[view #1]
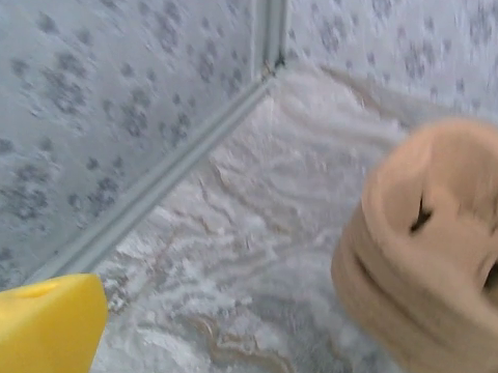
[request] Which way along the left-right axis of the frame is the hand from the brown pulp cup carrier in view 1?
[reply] left
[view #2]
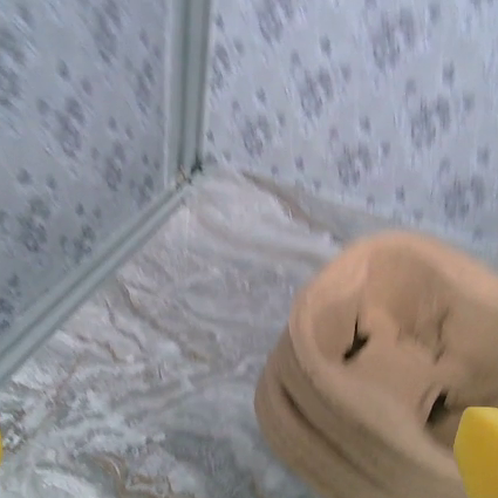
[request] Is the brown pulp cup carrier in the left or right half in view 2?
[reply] right
